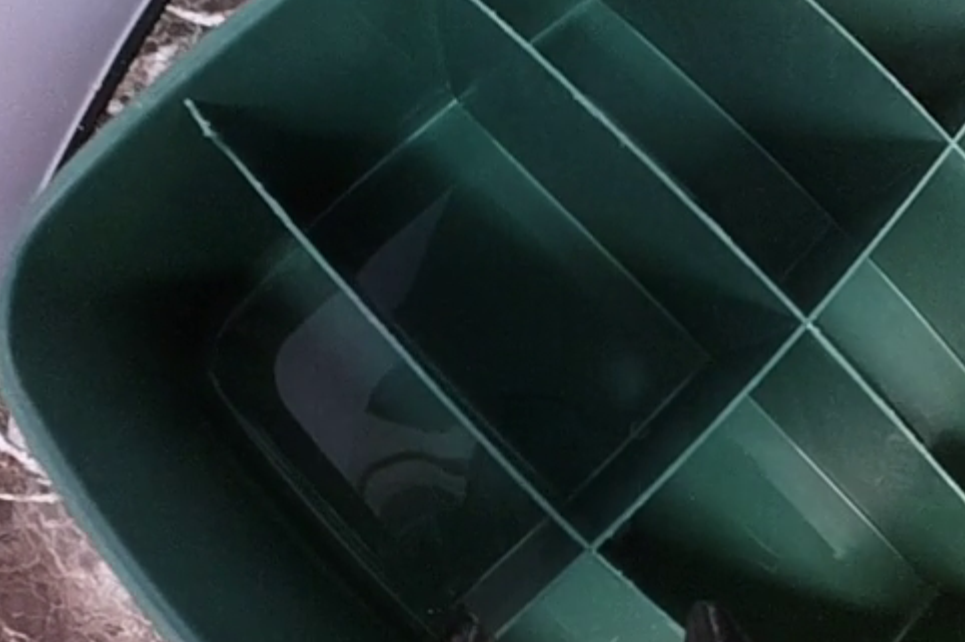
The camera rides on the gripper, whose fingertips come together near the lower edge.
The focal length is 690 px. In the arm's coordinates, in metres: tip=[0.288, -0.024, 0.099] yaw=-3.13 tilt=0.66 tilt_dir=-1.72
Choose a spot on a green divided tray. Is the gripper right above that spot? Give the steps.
Green divided tray: pixel (639, 221)
Spot straight below the gripper: (548, 548)
Error right in the image ~ 0.020 m
Error up in the image ~ 0.079 m
Image right, in the arm's axes = (cos(yaw), sin(yaw)) = (cos(-3.13), sin(-3.13)) = (-1.000, -0.012)
Image up, in the arm's axes = (-sin(yaw), cos(yaw)) = (0.012, -1.000)
Move = error right * image right + error up * image up = 0.020 * (-1.000, -0.012) + 0.079 * (0.012, -1.000) = (-0.019, -0.079) m
Target = tip + move = (0.288, -0.024) + (-0.019, -0.079) = (0.269, -0.103) m
Distance to move = sqrt((-0.019)**2 + (-0.079)**2) = 0.081 m
Lined up (within 0.02 m)? 0.081 >= 0.02, so no
